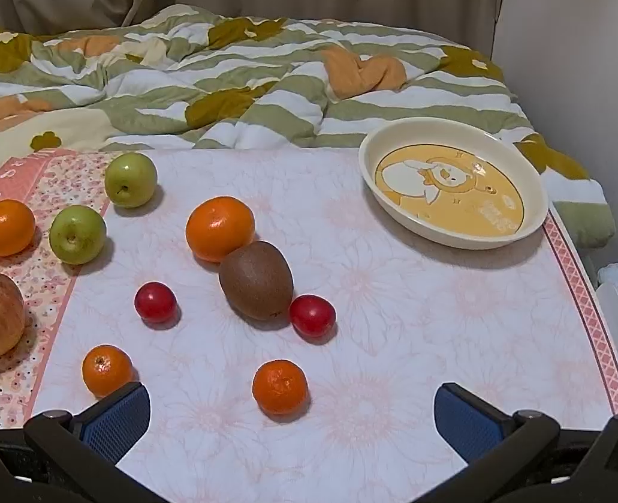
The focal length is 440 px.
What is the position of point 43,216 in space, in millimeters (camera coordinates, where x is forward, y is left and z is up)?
(416, 281, 41)

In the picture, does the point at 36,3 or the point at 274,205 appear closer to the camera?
the point at 274,205

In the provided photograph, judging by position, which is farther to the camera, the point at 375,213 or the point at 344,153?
the point at 344,153

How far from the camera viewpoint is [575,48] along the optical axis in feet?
2.981

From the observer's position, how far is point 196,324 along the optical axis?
0.338 m

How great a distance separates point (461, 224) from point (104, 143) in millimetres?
729

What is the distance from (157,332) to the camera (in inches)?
13.02

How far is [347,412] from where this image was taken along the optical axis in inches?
11.57

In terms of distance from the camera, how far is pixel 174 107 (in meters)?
0.893

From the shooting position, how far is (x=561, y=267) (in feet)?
1.284

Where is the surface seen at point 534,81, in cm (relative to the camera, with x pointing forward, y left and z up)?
(113.4, -66.5, 50.8)

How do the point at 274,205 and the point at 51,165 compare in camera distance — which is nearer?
the point at 274,205

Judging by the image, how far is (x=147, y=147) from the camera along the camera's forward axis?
81.4cm

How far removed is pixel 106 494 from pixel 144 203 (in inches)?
15.47

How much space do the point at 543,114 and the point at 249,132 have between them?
86.4cm

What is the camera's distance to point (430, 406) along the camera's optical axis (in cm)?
29.8

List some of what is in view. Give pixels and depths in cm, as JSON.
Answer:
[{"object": "small mandarin", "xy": [280, 386], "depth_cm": 27.7}, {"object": "yellow-bottomed dish", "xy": [454, 185], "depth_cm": 46.2}, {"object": "kiwi", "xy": [256, 279], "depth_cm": 32.6}, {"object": "table", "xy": [491, 331], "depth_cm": 34.4}]

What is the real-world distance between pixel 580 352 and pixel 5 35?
1445mm
